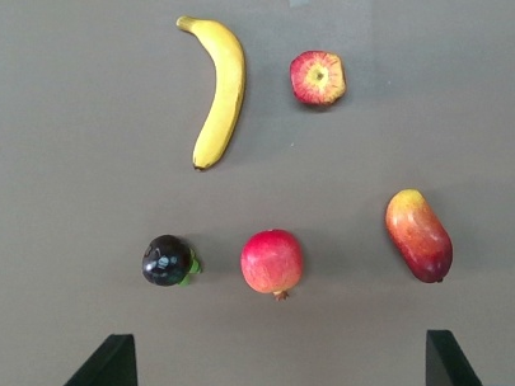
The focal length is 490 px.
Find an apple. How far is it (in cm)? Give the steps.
Pixel: (315, 70)
Edges: (290, 78), (343, 78)
Size in the image = 343 - 290 = 53 px
Physical size: about 6.2 cm
Distance = focal length * physical size / size in the image = 490 * 6.2 / 53 = 57.3 cm
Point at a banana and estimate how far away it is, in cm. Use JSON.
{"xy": [214, 34], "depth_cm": 60.0}
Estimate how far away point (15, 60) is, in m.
0.622
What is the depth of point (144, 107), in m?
0.629
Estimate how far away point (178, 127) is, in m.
0.632
